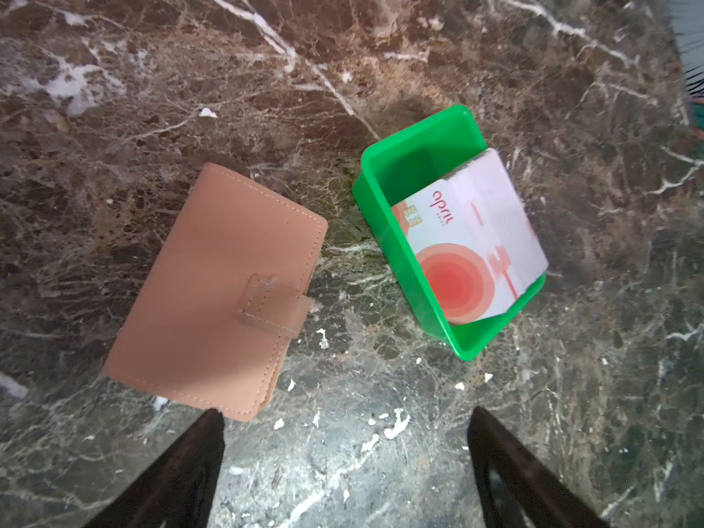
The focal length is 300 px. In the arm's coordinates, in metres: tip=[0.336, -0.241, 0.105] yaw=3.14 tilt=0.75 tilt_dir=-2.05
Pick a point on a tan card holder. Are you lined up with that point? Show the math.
Tan card holder: pixel (211, 293)
Going straight down, the gripper lands at: (285, 374)
Error right in the picture ≈ -0.043 m
Error up in the picture ≈ 0.042 m
Picture right, in the arm's axes = (cos(yaw), sin(yaw)) = (cos(3.14), sin(3.14)) = (-1.000, 0.002)
Picture up, in the arm's axes = (-sin(yaw), cos(yaw)) = (-0.002, -1.000)
Move = error right × picture right + error up × picture up = -0.043 × (-1.000, 0.002) + 0.042 × (-0.002, -1.000) = (0.043, -0.042) m
New position = tip + move = (0.336, -0.241) + (0.043, -0.042) = (0.379, -0.283) m
Length of the move = √(0.043² + (-0.042)²) = 0.060 m
Lined up (within 0.02 m)? 0.060 ≥ 0.02, so no
